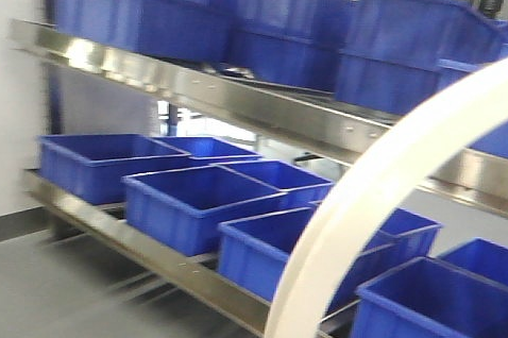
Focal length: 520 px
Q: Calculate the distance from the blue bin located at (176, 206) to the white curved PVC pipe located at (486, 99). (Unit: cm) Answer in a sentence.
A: In the real scene, the blue bin located at (176, 206) and the white curved PVC pipe located at (486, 99) are separated by 158.8 centimeters, point to point.
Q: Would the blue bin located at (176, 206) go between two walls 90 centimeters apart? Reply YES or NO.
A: YES.
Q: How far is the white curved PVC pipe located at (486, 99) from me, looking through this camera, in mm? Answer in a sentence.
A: The white curved PVC pipe located at (486, 99) is at a depth of 83 millimeters.
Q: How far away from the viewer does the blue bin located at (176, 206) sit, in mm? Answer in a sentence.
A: The blue bin located at (176, 206) has a depth from the camera of 1637 millimeters.
